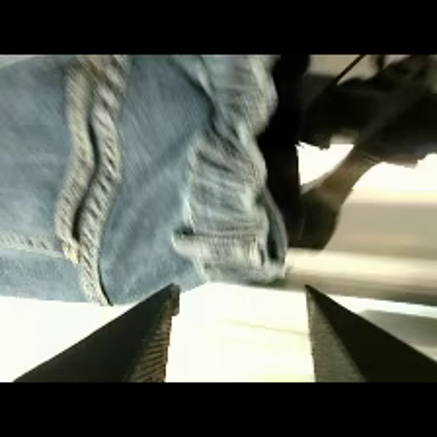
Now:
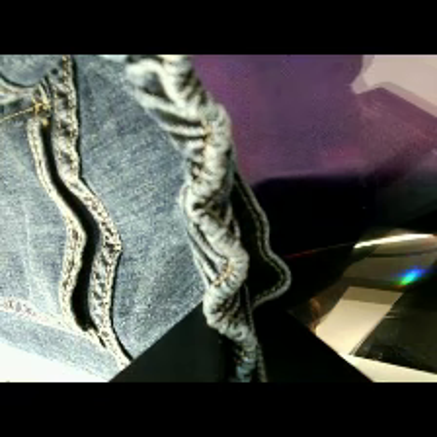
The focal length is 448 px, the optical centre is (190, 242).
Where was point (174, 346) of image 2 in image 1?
on the gripper
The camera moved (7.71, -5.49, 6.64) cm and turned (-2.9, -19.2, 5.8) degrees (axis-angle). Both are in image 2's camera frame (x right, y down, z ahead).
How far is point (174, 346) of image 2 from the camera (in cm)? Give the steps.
Same point in image 1: it moves with the camera, so can't triangulate
Depth by eye ≈ 11.2 cm
